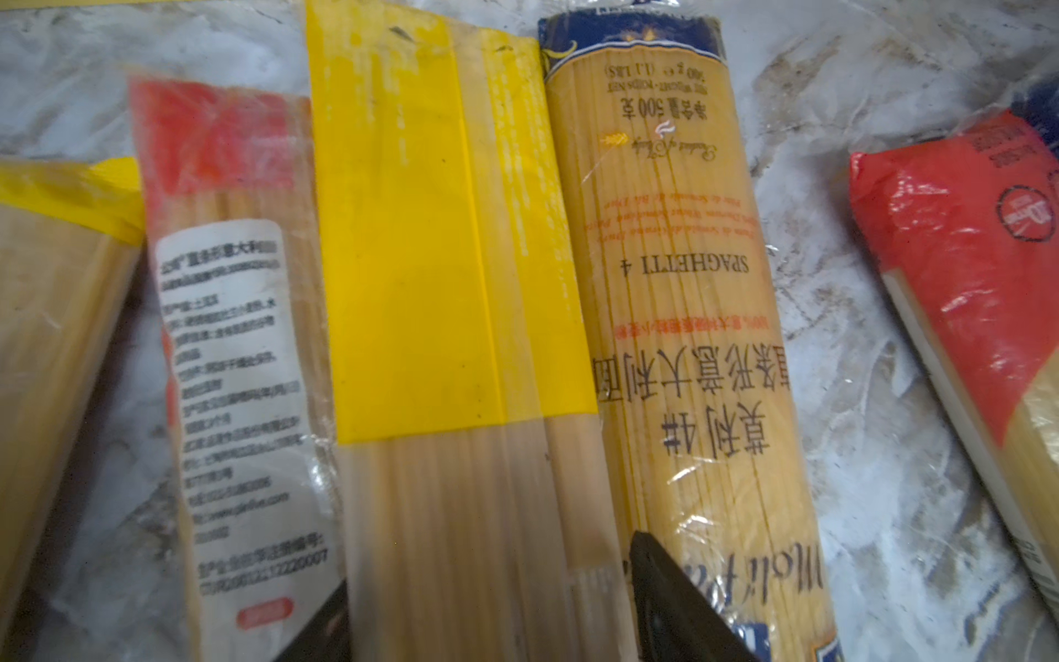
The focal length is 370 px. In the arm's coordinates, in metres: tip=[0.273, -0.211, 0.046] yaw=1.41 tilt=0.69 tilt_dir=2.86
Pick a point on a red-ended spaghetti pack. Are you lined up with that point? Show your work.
Red-ended spaghetti pack: pixel (957, 201)
Where the gripper would land if lowered vertically: (507, 525)
Error right in the picture ≈ 0.160 m
Error up in the picture ≈ 0.105 m
Picture right, in the arm's axes = (cos(yaw), sin(yaw)) = (cos(1.41), sin(1.41)) = (0.160, 0.987)
Picture up, in the arm's axes = (-sin(yaw), cos(yaw)) = (-0.987, 0.160)
Move = error right * picture right + error up * picture up = 0.160 * (0.160, 0.987) + 0.105 * (-0.987, 0.160) = (-0.078, 0.175) m
New position = tip + move = (0.273, -0.211) + (-0.078, 0.175) = (0.195, -0.036) m
Length of the move = sqrt((-0.078)^2 + 0.175^2) = 0.192 m
Lined up (within 0.02 m)? 0.192 >= 0.02, so no
